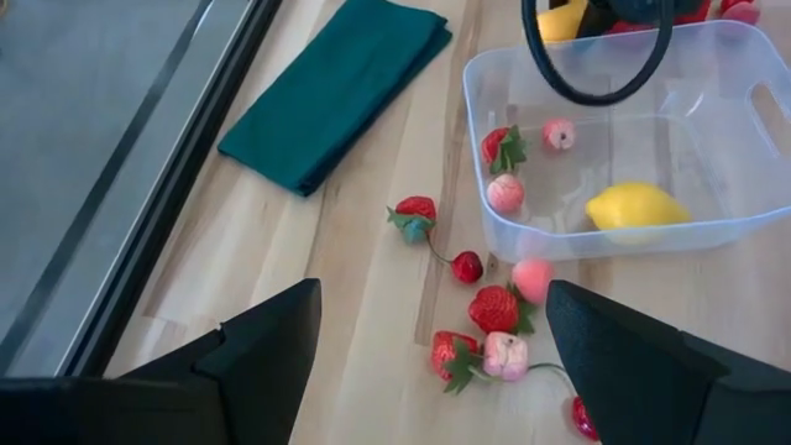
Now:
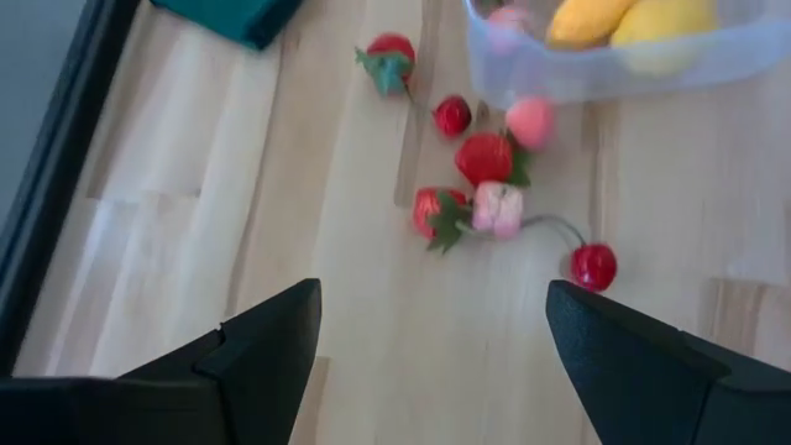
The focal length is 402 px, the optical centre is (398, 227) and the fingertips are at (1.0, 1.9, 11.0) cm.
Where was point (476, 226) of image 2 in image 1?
[487, 372]
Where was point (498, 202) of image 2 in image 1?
[506, 350]
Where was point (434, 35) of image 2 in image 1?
[452, 194]
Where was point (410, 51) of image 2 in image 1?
[433, 212]
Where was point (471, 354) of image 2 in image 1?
out of view
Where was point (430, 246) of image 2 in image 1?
[446, 389]
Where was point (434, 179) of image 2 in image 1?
[450, 323]
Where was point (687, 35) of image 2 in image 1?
[658, 225]
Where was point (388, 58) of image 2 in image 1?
[415, 219]
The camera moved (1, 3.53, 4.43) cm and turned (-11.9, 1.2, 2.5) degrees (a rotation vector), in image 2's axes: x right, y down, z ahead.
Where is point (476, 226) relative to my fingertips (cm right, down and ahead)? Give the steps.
In image 1: (487, 372)
Lens distortion: small
Without the rotation = (487, 372) rotated by (11.9, -1.2, -2.5) degrees = (478, 279)
Parallax in y = 279 - 226 = 53 px
Pixels from centre = 279 - 227 = 52 px
Depth = (focal length * move down - pixels from centre * move ahead) / parallax = (402 * 3.53 - 52 * 4.43) / 53 = (1419.06 - 230.36) / 53 = 1188.7 / 53 = 22.4 cm
Right of the camera = (x - centre x) * depth / focal length = (476 - 398) * 22.4 / 402 = 4.3 cm
Down from the camera = (y - centre y) * depth / focal length = (226 - 227) * 22.4 / 402 = -0.1 cm
Offset = (right, down, depth) - fingertips = (4.3, -0.1, 22.4) - (1.0, 1.9, 11.0) = (3.3, -2.0, 11.4) cm
Between the fingers? no
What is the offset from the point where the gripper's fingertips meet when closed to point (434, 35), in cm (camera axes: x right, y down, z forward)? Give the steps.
In image 1: (452, 194)
Lens distortion: small
Without the rotation = (452, 194) rotated by (11.9, -1.2, -2.5) degrees = (442, 105)
Parallax in y = 105 - 35 = 70 px
Pixels from centre = 105 - 227 = -122 px
Depth = (focal length * move down - pixels from centre * move ahead) / parallax = (402 * 3.53 - (-122) * 4.43) / 70 = (1419.06 - (-540.46)) / 70 = 1959.52 / 70 = 28.0 cm
Right of the camera = (x - centre x) * depth / focal length = (434 - 398) * 28.0 / 402 = 2.5 cm
Down from the camera = (y - centre y) * depth / focal length = (35 - 227) * 28.0 / 402 = -13.4 cm
Offset = (right, down, depth) - fingertips = (2.5, -13.4, 28.0) - (1.0, 1.9, 11.0) = (1.5, -15.3, 17.0) cm
Between the fingers? no
